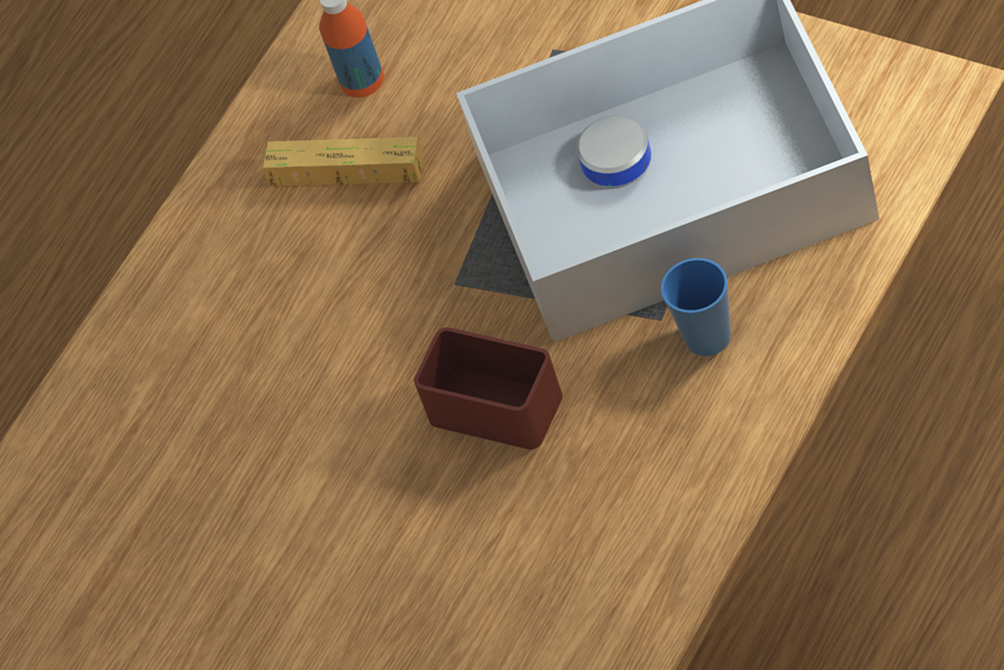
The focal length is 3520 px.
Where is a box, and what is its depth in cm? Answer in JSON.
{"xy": [343, 162], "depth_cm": 418.7}
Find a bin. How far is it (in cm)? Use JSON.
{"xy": [489, 387], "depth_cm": 399.8}
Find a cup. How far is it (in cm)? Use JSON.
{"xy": [699, 304], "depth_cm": 397.4}
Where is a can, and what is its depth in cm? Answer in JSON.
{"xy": [613, 151], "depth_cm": 411.5}
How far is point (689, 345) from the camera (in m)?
3.962
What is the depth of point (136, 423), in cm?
407.2
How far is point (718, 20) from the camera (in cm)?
413.6
